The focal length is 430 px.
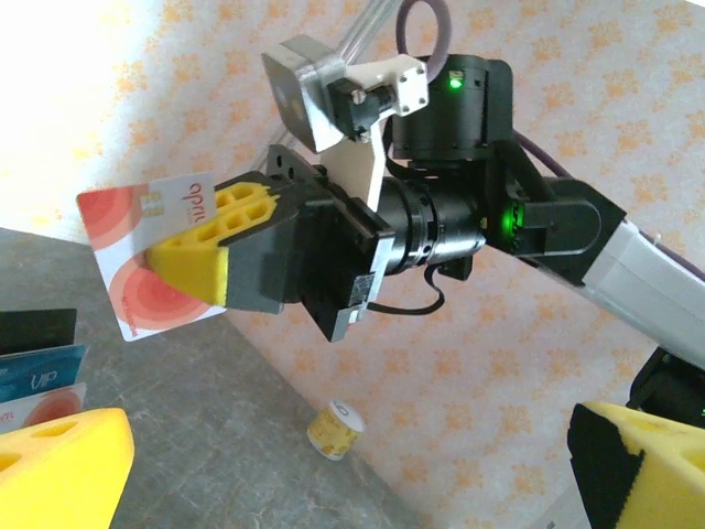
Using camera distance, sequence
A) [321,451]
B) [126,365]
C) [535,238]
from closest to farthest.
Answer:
[535,238] < [126,365] < [321,451]

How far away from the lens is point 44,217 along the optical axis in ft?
2.187

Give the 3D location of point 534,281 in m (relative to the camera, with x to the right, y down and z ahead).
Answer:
(0.322, 0.027, 0.740)

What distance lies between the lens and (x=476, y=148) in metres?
0.262

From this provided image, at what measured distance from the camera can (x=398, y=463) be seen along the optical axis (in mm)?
773

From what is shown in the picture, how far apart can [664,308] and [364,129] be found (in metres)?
0.271

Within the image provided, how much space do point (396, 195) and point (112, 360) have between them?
45.8 centimetres

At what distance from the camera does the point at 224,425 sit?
0.573 meters

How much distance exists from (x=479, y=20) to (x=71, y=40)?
0.678 metres

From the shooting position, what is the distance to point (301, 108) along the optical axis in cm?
18.7

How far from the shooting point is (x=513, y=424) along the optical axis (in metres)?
0.717

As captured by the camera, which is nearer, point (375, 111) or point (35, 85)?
point (375, 111)

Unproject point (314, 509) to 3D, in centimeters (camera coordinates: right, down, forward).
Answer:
(-4.1, 31.0, 54.8)

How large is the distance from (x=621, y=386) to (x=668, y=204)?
0.297m

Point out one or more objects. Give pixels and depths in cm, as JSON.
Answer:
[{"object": "pale card", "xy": [127, 259], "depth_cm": 19.0}]

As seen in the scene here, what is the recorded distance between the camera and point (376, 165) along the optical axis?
20.7cm

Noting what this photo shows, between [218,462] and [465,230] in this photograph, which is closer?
[465,230]

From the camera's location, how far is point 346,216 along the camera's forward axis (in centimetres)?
21.0
